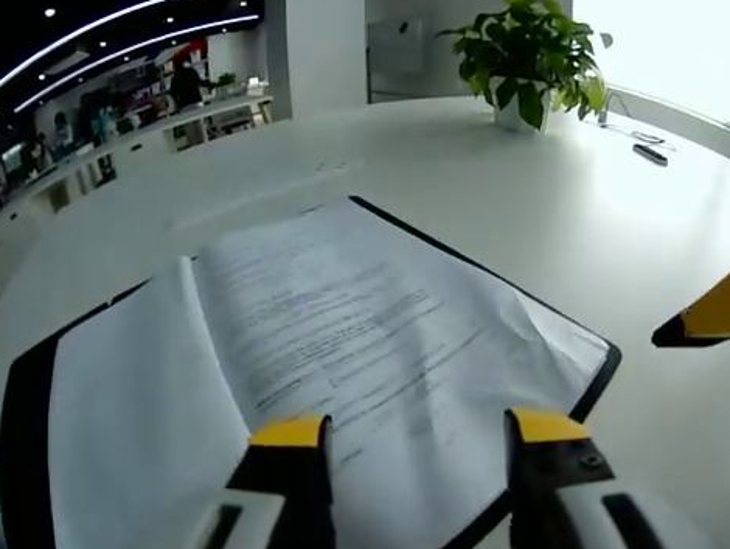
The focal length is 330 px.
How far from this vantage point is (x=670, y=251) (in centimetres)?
23.6

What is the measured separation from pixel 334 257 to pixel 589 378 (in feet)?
0.67

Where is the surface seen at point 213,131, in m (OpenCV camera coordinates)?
(-2.062, -1.821, 3.701)

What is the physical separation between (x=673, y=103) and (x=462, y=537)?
2.34 metres

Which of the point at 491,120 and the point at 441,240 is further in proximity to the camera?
the point at 491,120

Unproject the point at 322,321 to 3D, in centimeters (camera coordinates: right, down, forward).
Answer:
(-2.7, 2.9, 20.5)

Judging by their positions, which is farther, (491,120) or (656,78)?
(656,78)

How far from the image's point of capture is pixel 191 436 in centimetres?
14.4

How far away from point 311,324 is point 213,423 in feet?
0.29

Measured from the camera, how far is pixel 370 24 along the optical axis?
9.323 ft

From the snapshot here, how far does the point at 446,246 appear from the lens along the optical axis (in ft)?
0.91

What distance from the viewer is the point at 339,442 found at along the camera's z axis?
0.14m

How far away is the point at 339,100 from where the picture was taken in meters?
2.63

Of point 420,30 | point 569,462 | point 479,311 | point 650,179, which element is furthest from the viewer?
point 420,30

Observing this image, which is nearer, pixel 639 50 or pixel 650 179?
pixel 650 179

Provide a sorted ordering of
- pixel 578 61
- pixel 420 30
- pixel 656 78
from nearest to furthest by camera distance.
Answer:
pixel 578 61, pixel 656 78, pixel 420 30

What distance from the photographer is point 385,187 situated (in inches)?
15.63

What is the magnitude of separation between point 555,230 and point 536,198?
0.268 feet

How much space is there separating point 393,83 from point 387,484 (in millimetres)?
3624

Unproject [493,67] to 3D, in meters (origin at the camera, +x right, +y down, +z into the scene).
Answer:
(0.258, -0.446, 0.561)

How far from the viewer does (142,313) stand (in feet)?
0.77

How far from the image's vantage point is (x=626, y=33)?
1.12m

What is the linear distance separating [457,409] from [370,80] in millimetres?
3880
